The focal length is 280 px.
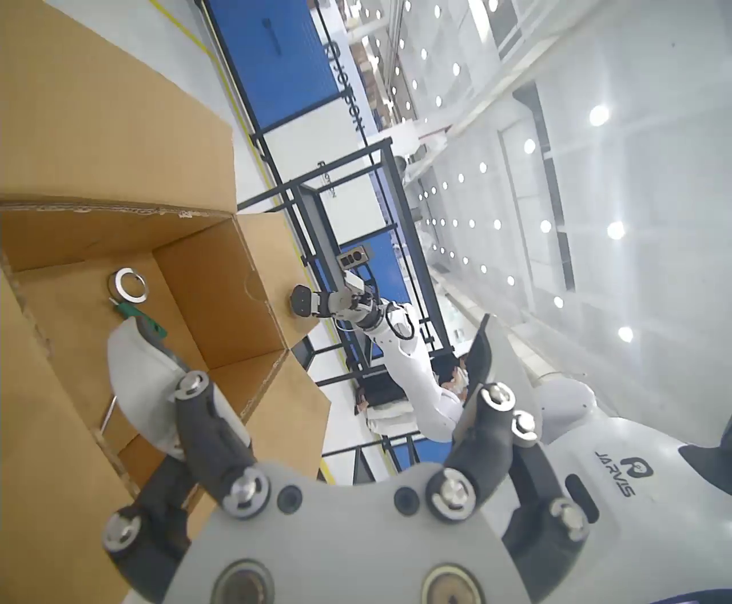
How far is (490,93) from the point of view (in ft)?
14.546

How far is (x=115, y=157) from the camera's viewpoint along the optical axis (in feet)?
0.636

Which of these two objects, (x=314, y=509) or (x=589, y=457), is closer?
(x=314, y=509)

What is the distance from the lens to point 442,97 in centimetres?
506.7

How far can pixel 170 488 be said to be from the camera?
77 mm

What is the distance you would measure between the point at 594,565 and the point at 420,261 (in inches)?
34.71

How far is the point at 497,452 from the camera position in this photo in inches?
2.50

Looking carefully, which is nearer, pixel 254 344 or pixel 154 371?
pixel 154 371

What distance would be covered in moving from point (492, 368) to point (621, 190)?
18.006 feet

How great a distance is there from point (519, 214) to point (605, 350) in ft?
9.785

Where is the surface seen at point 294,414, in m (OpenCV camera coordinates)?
(-0.073, 0.144, 0.364)

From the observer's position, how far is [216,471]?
62 millimetres

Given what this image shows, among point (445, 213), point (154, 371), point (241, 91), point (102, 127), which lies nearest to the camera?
point (154, 371)

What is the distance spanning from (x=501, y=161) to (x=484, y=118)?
902 millimetres

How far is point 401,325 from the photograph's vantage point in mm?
542

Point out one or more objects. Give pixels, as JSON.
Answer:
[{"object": "ring", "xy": [128, 285]}]

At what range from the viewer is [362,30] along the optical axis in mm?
4214

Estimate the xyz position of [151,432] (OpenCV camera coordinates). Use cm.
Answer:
(-5.6, 3.6, 7.5)
